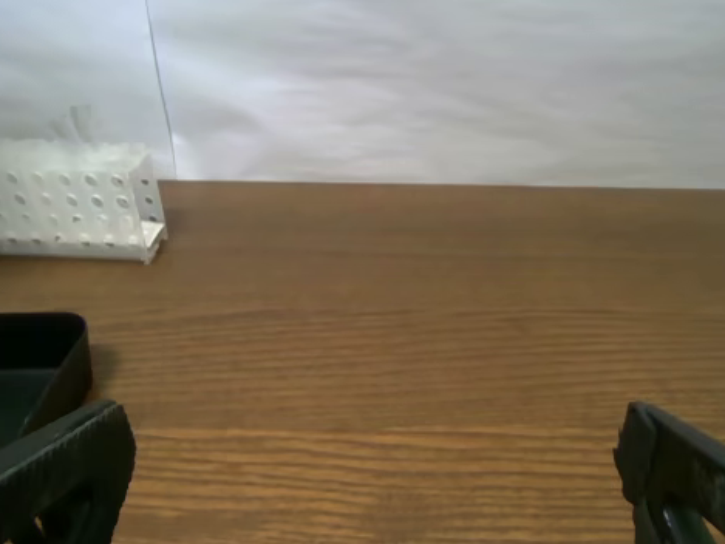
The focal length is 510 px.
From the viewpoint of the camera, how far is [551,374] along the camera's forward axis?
35.8 centimetres

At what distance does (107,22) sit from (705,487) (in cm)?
63.3

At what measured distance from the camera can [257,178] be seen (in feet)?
2.070

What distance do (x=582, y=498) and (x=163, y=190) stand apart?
53.5 centimetres

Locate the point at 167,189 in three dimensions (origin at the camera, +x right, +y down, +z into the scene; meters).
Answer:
(-0.232, -0.099, 0.610)

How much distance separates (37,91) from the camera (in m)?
0.572

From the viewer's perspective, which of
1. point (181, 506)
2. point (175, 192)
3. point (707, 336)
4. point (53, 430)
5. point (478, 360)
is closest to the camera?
point (53, 430)

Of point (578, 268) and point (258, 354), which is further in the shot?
point (578, 268)

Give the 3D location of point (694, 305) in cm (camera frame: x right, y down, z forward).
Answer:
(29.1, 2.9, 43.4)

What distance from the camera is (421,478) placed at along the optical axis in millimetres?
285

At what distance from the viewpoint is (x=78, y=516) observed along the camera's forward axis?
0.087m

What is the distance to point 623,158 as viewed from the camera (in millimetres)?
625

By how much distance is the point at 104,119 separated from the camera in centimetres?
58.9

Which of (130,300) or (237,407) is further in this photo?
(130,300)

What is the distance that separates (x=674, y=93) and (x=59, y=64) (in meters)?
0.695

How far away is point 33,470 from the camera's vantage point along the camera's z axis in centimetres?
7.4

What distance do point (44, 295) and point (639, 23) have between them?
2.111 feet
